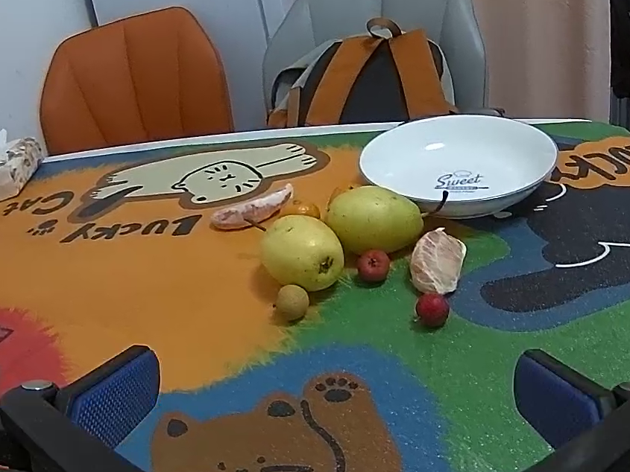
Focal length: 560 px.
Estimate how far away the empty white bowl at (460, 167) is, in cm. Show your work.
Physical span ≈ 19.7 cm
Edges: (358, 166), (555, 166)
Span in pixels = 555 − 358 = 197 px
Depth = focal length × physical span / span in pixels = 560 × 19.7 / 197 = 56.0 cm
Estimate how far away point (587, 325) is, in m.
0.370
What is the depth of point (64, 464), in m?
0.064
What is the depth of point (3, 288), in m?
0.539
